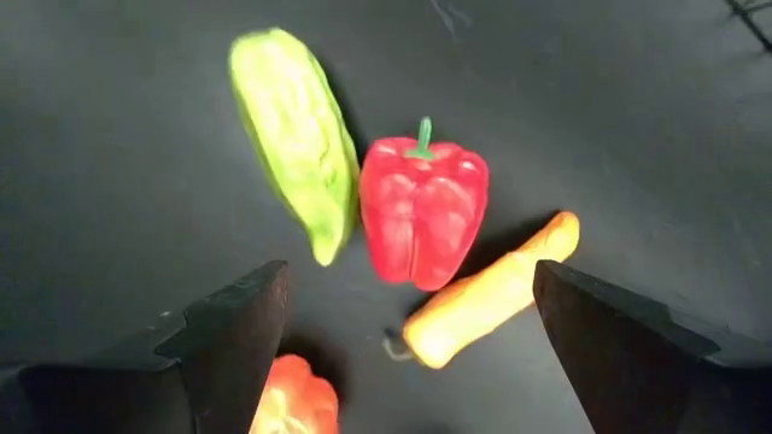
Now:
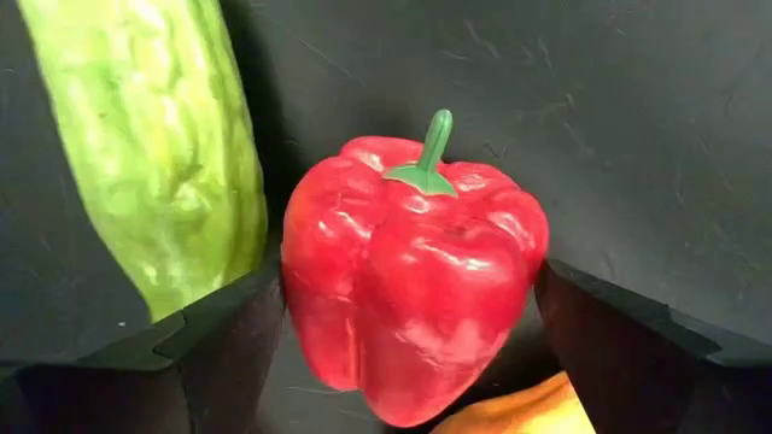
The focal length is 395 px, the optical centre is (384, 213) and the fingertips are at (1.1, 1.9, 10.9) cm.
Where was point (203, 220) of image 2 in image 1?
[334, 178]
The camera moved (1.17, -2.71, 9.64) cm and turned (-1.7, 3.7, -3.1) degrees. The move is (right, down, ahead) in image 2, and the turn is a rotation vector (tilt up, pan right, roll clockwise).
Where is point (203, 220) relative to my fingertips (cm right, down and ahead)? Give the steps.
In image 1: (334, 178)
Lens distortion: small
Without the rotation = (334, 178) rotated by (1.7, -3.7, 3.1) degrees = (310, 162)
Shift in x = 310 - 203 = 107 px
Pixels from centre = 310 - 384 = -74 px
Depth = (focal length * move right - pixels from centre * move ahead) / shift = (395 * 1.17 - (-74) * 9.64) / 107 = (462.15 - (-713.36)) / 107 = 1175.51 / 107 = 11.0 cm
Right of the camera = (x - centre x) * depth / focal length = (203 - 384) * 11.0 / 395 = -5.0 cm
Down from the camera = (y - centre y) * depth / focal length = (220 - 213) * 11.0 / 395 = 0.2 cm
From the fingertips = (right, down, depth) - fingertips = (-5.0, 0.2, 11.0) - (1.1, 1.9, 10.9) = (-6.1, -1.7, 0.1) cm
Would the fingertips close on that exact spot? no
